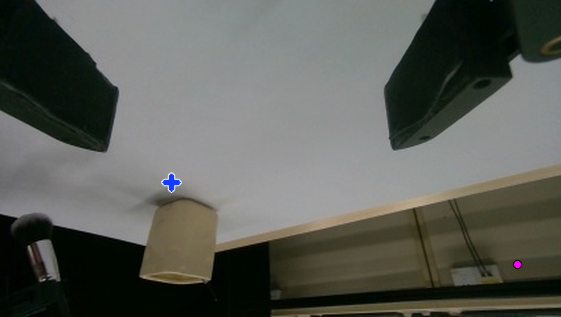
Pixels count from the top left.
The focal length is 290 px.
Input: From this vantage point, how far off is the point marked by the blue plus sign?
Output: I'd say 39.1cm.
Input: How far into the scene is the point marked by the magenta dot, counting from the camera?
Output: Its depth is about 110.1cm.
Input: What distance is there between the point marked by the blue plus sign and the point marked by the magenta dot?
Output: Best guess: 133.7cm.
